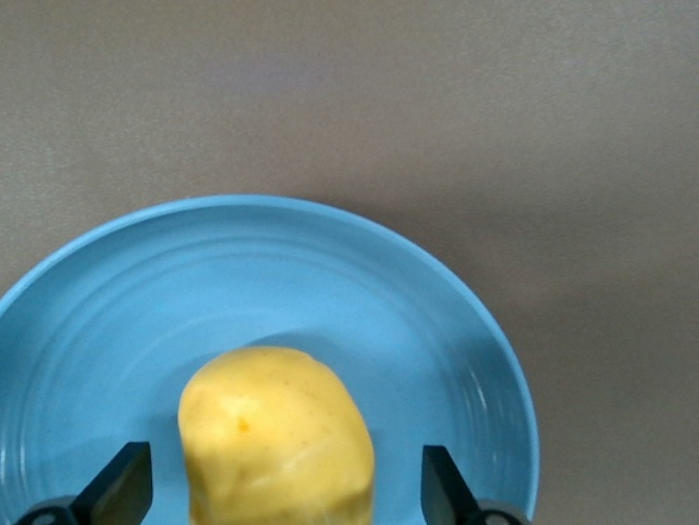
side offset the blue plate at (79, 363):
7 centimetres left
